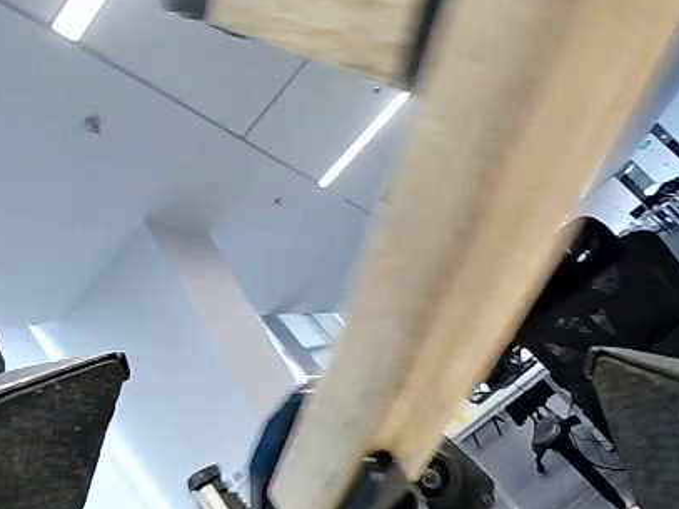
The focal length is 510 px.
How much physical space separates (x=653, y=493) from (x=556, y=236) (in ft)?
0.134

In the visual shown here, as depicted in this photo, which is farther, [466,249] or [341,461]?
[341,461]

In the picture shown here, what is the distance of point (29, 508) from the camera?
6.7 centimetres

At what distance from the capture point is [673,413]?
6.4 centimetres

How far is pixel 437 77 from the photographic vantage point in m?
0.067

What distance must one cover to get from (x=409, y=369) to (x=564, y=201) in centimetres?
3.4

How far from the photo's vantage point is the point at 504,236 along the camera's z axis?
69 millimetres

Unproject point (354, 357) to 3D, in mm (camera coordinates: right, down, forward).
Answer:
(3, 18, 86)

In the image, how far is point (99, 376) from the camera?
0.088 meters

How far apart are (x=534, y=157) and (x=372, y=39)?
3.0 cm

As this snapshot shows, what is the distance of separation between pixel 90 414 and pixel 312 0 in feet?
0.244

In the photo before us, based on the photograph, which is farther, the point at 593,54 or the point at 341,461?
the point at 341,461

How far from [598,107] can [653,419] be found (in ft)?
0.140

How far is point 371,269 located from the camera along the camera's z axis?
80mm

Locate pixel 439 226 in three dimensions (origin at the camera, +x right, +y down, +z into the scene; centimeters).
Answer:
(1.4, -0.4, 7.1)

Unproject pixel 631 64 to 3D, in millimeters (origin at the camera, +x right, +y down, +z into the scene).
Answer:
(33, -21, 59)

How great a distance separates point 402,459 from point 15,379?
2.70 inches

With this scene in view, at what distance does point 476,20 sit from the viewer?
0.206ft

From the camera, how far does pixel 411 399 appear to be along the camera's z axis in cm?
8.4

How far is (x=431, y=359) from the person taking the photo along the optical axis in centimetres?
7.8
